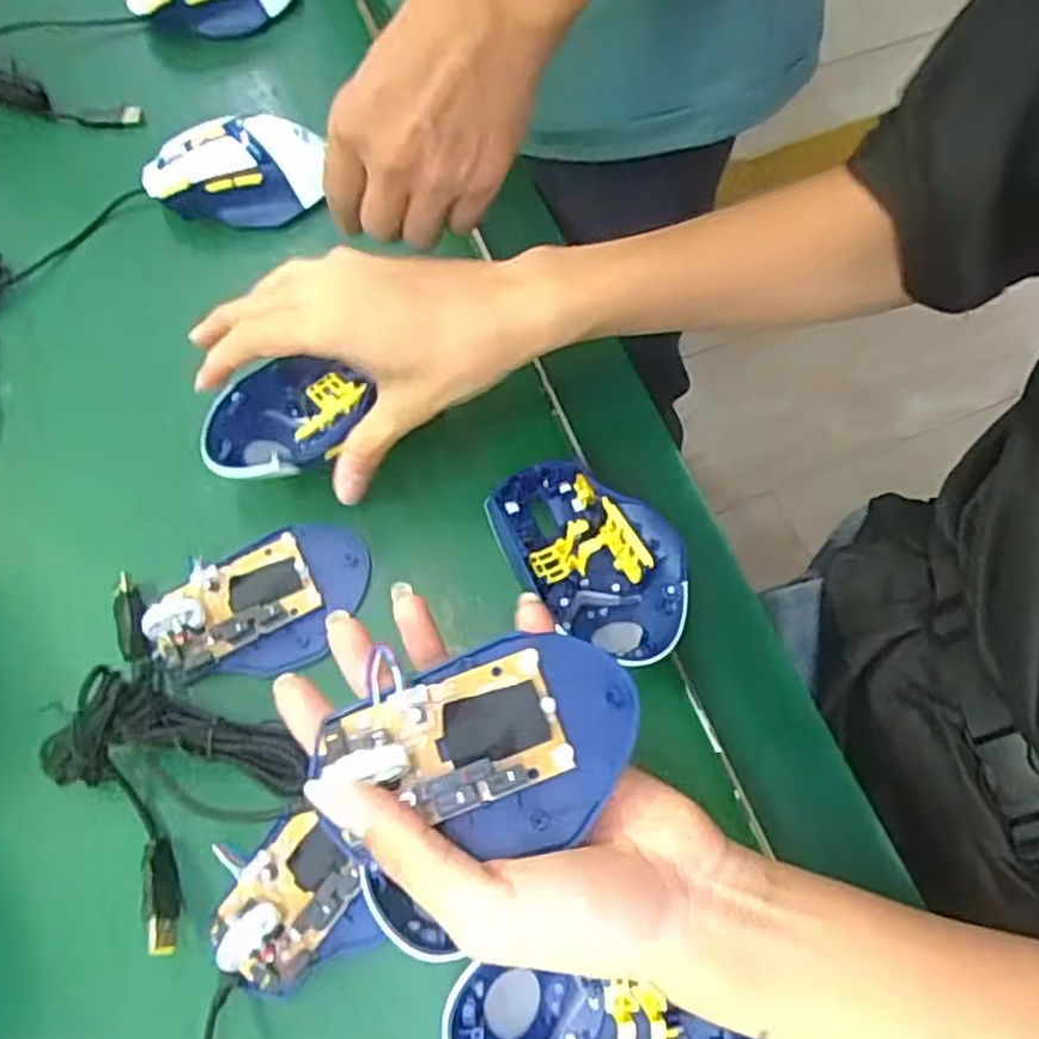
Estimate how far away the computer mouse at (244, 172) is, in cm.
50.6
